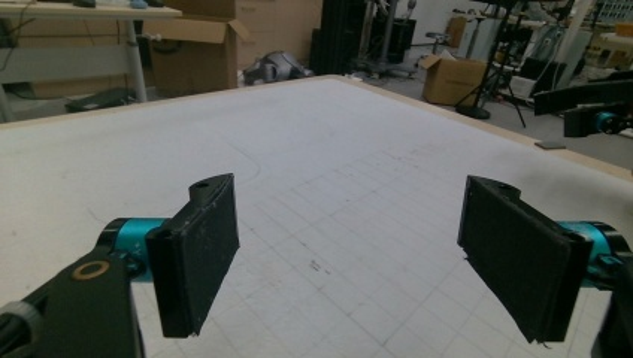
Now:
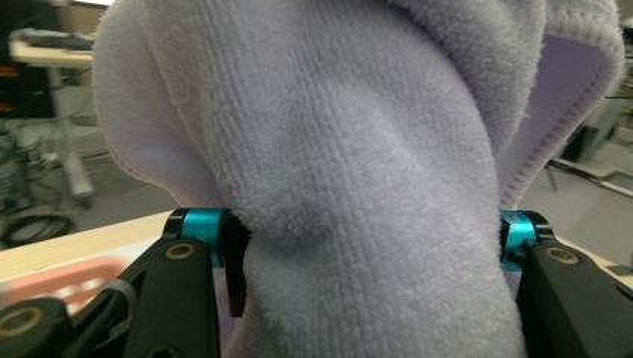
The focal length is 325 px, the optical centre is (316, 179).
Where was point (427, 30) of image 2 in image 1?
out of view
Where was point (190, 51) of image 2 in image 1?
out of view
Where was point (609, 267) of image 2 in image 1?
[537, 144]
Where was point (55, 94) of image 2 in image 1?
out of view
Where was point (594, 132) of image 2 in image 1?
[563, 68]
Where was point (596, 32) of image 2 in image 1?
out of view
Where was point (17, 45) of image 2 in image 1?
out of view
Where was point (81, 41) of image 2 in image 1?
out of view
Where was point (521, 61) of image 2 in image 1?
out of view
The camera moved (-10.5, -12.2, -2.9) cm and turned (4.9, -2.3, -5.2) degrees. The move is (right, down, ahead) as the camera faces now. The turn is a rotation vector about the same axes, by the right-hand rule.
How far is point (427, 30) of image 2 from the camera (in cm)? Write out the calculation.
Same point in image 1: out of view, so can't triangulate
Depth ≈ 6.4 cm
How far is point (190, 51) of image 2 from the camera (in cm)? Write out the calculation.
Same point in image 1: out of view, so can't triangulate
Depth ≈ 6.3 cm
